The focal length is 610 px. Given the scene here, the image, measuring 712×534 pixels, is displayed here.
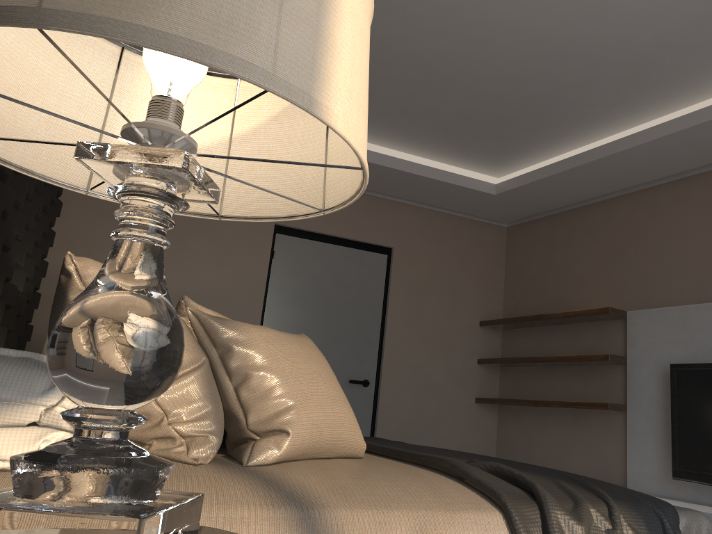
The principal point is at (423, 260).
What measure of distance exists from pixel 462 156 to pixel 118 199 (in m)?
4.11

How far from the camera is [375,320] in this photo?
195 inches

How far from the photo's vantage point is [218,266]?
446 centimetres

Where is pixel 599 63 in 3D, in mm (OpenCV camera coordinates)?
(956, -1072, 3324)

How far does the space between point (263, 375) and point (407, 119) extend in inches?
114

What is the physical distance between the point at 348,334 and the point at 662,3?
318 centimetres

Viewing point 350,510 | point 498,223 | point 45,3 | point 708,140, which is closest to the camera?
point 45,3

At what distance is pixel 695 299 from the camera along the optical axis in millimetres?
3990

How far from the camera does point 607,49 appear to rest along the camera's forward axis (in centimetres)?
319

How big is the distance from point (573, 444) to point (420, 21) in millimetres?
3155

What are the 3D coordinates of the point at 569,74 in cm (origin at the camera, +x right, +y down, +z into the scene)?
(83, -105, 345)

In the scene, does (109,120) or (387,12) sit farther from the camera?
(387,12)

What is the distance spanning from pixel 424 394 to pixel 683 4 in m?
3.35

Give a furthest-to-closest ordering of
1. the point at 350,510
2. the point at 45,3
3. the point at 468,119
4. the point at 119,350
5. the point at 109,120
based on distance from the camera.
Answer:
the point at 468,119 > the point at 350,510 > the point at 109,120 > the point at 119,350 > the point at 45,3

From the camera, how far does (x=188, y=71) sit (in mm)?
681

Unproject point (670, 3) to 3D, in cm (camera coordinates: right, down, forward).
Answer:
(114, -119, 281)

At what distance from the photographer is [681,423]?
3706 millimetres

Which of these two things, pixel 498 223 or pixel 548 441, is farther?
pixel 498 223

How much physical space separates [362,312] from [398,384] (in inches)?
25.5

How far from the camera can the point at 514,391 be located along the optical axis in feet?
16.8

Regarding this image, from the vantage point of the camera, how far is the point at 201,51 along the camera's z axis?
0.48 metres

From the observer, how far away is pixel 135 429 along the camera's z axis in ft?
4.59

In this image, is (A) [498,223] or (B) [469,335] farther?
(A) [498,223]
